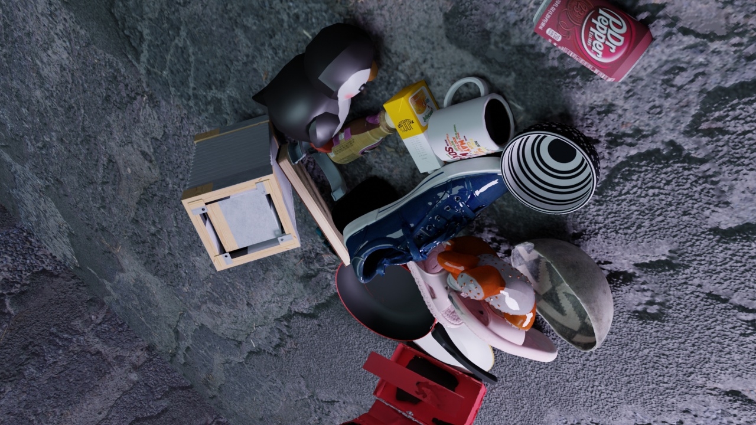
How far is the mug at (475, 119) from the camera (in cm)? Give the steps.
Opposite edges: (427, 125), (514, 125)
Physical size parallel to the image plane ≈ 11.8 cm
Size in pixels = 514 - 427 = 87 px
Focal length ≈ 540 px
Distance from the camera = focal length × physical size / size in pixels = 540 × 11.8 / 87 = 73.2 cm
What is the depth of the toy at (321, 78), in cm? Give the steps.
Opposite edges: (277, 129), (371, 38)
Physical size parallel to the image plane ≈ 19.0 cm
Size in pixels = √((371 - 277)² + (129 - 38)²) = 131 px
Distance from the camera = focal length × physical size / size in pixels = 540 × 19.0 / 131 = 78.3 cm
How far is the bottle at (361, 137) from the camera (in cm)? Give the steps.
Opposite edges: (328, 155), (389, 117)
Physical size parallel to the image plane ≈ 11.4 cm
Size in pixels = √((389 - 328)² + (155 - 117)²) = 72 px
Distance from the camera = focal length × physical size / size in pixels = 540 × 11.4 / 72 = 85.5 cm
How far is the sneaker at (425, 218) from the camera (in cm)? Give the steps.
Opposite edges: (351, 262), (501, 173)
Physical size parallel to the image plane ≈ 25.5 cm
Size in pixels = √((501 - 351)² + (262 - 173)²) = 174 px
Distance from the camera = focal length × physical size / size in pixels = 540 × 25.5 / 174 = 79.1 cm
